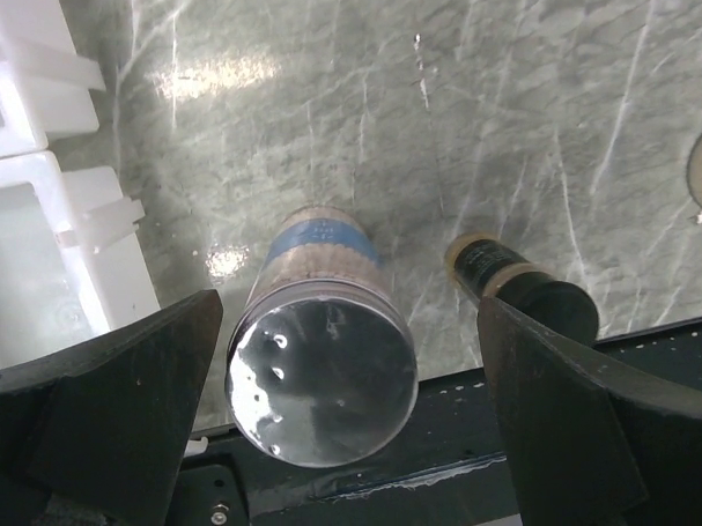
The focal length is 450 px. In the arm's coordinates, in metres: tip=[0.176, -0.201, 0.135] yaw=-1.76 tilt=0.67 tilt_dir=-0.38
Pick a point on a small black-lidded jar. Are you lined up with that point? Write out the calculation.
Small black-lidded jar: at (512, 289)
Going straight down, the gripper lands at: (348, 305)
Gap right in the picture ≈ 0.075 m
Gap up in the picture ≈ -0.007 m, ignoring height (the point only appears above the landing spot because of the viewpoint)
Picture right, in the arm's axes = (cos(yaw), sin(yaw)) = (cos(-1.76), sin(-1.76)) = (-0.188, -0.982)
Picture up, in the arm's axes = (-sin(yaw), cos(yaw)) = (0.982, -0.188)
Move = gap right · picture right + gap up · picture up = 0.075 · (-0.188, -0.982) + (-0.007) · (0.982, -0.188) = (-0.021, -0.072) m
Goal = tip + move = (0.176, -0.201) + (-0.021, -0.072) = (0.155, -0.273) m
Length of the move = √((-0.021)² + (-0.072)²) = 0.075 m
Lined up (within 0.02 m)? 0.075 ≥ 0.02, so no
